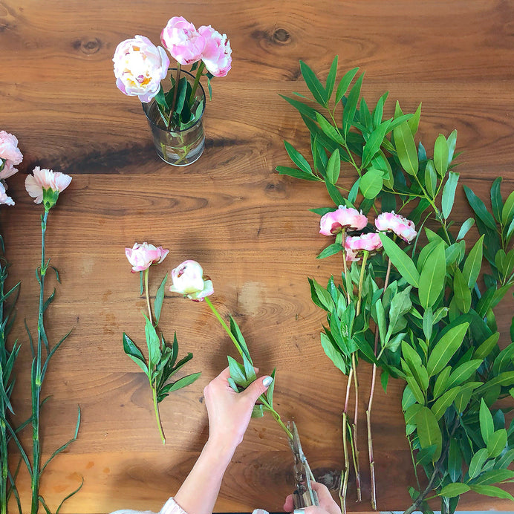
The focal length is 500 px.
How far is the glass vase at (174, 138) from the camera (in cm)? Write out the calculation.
Endpoints: (169, 70), (197, 160)
Real span ≈ 18.1 cm
Apparent span = √((197 − 169)² + (160 − 70)²) = 94 px
Distance = focal length × real span / apparent span = 500 × 18.1 / 94 = 96.3 cm
